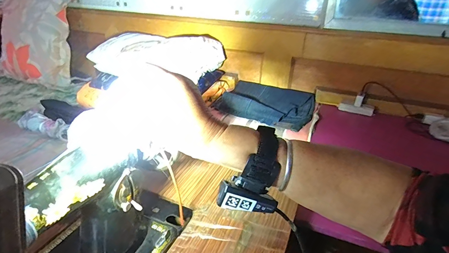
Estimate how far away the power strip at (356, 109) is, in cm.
100.0
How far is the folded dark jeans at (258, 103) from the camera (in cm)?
101.7
